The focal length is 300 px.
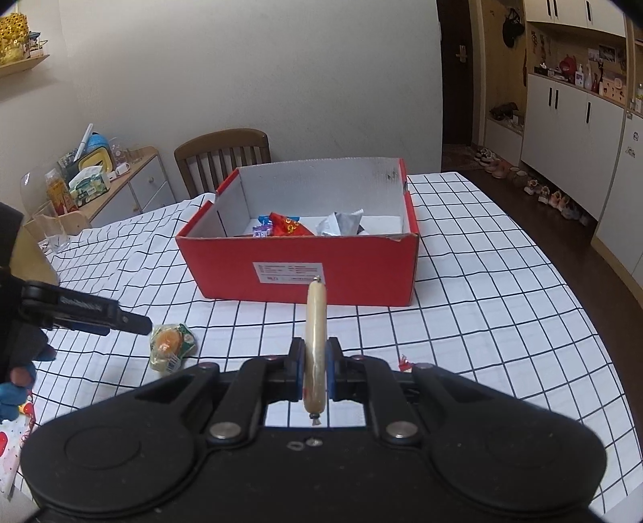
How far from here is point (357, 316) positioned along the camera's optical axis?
1.136 ft

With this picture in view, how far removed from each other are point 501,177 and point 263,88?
6.911 ft

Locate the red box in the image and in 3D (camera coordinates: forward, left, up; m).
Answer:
[297,270], at (0.328, 0.019, 0.005)

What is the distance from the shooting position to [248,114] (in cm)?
107.6

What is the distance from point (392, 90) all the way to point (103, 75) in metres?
1.26

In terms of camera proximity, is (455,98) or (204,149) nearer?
(204,149)

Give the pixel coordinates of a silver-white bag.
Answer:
(342, 223)

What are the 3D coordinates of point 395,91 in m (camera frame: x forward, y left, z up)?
(1.042, -0.331, 0.755)

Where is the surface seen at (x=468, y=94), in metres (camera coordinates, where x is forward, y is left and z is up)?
(2.301, -1.521, 1.784)

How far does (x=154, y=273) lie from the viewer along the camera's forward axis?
46.7 cm

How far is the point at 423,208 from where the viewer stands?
1.644 feet

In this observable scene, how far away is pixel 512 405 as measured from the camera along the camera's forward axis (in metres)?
0.06

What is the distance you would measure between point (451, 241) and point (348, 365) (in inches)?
15.29

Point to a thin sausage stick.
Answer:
(316, 322)

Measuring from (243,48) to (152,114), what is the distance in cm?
47.8

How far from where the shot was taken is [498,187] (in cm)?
201.5

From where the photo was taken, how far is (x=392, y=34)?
34.36 inches

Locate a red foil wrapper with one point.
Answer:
[287, 227]

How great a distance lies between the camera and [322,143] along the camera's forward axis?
1.19 metres

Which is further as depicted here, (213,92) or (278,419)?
(213,92)

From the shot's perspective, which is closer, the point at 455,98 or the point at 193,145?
the point at 193,145
